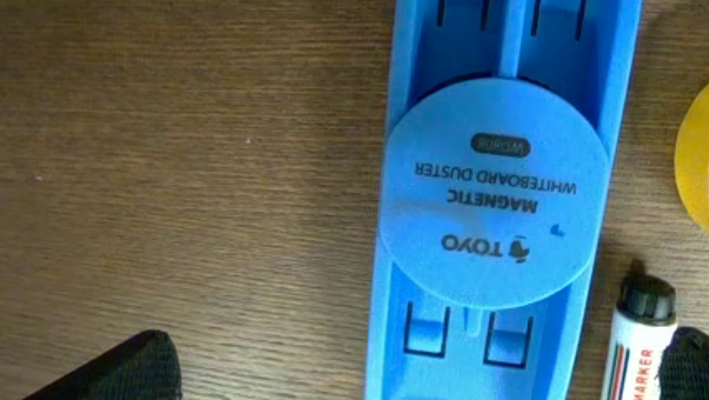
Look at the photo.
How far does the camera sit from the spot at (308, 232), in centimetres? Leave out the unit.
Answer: 16.3
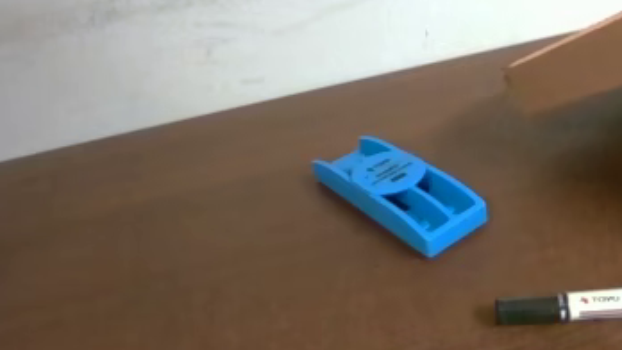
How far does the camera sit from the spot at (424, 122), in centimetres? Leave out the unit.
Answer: 51.7
